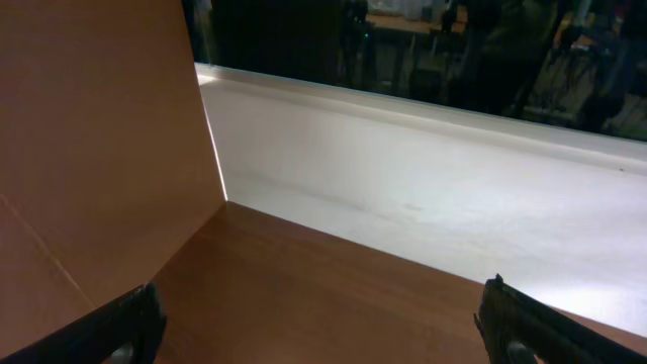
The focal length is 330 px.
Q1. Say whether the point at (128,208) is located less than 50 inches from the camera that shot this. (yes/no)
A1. Yes

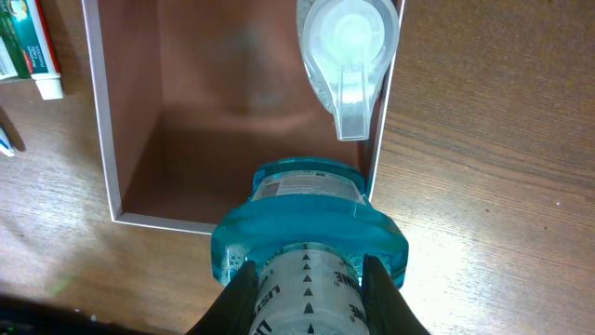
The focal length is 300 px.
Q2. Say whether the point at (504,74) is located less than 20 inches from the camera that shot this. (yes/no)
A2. Yes

